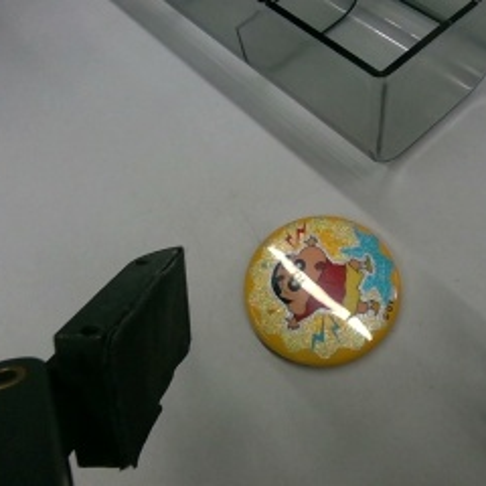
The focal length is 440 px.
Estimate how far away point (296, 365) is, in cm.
11.9
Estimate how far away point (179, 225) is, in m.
0.141
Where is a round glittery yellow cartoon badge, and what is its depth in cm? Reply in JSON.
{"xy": [322, 274], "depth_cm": 12.2}
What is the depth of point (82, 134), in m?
0.163
